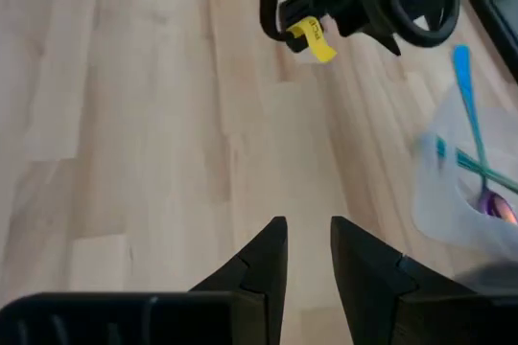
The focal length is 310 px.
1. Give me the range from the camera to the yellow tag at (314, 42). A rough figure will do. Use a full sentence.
Along the camera's viewing axis, the yellow tag at (314, 42) is 0.25 metres out.
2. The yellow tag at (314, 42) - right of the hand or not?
yes
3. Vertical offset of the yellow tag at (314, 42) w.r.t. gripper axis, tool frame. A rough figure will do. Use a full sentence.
Relative to where the jaws point in the wrist view, the yellow tag at (314, 42) is 0.07 metres up.
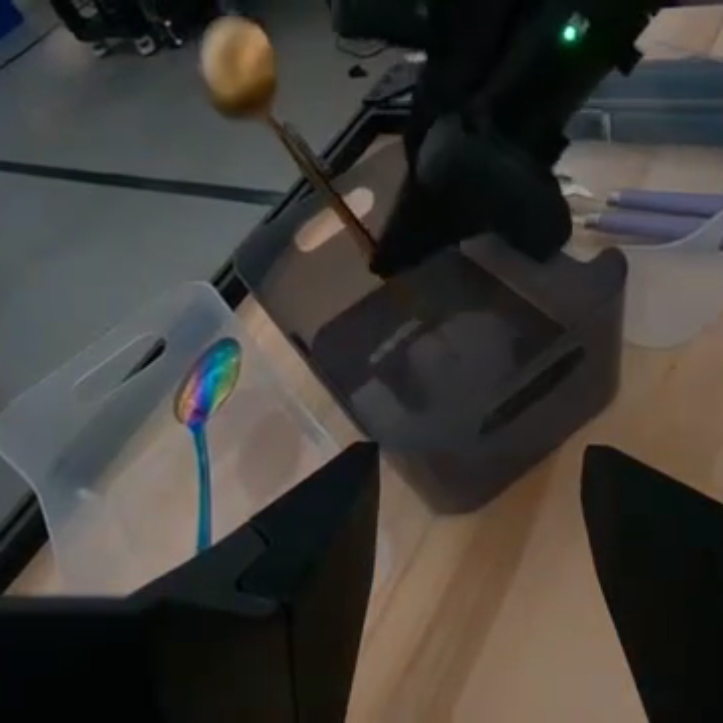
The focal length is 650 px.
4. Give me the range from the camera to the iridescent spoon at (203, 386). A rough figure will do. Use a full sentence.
Along the camera's viewing axis, the iridescent spoon at (203, 386) is 0.37 metres out.
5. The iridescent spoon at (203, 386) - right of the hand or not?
no
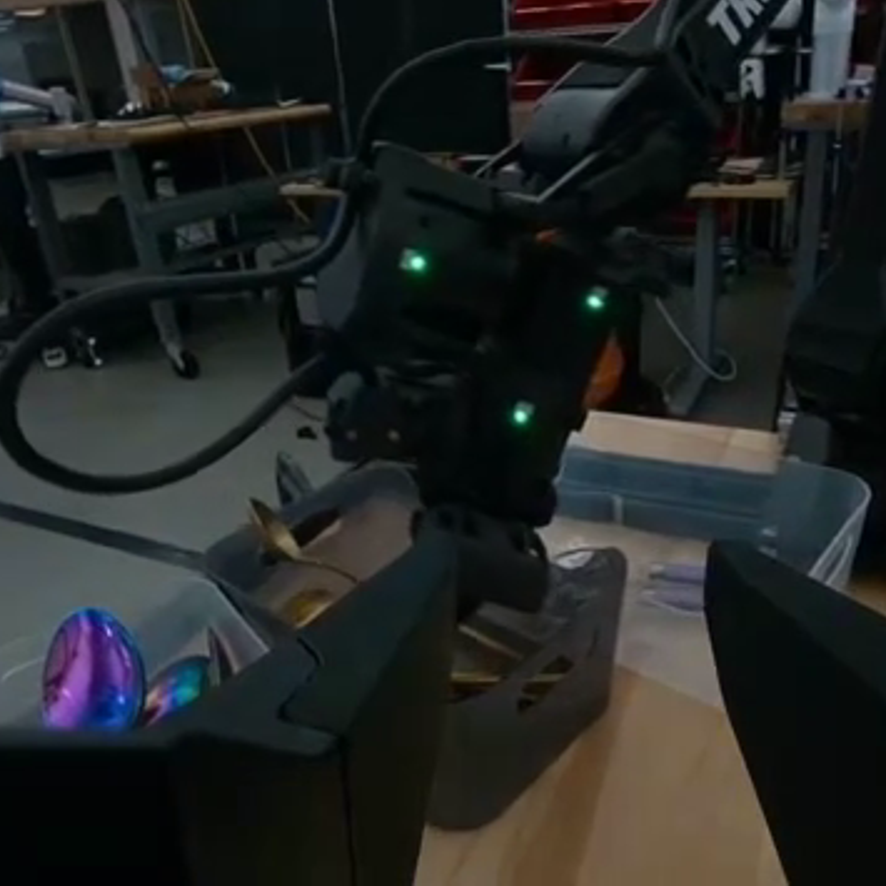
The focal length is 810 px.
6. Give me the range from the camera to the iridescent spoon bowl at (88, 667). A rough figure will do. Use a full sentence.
Along the camera's viewing axis, the iridescent spoon bowl at (88, 667) is 0.36 metres out.
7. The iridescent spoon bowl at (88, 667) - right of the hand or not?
no
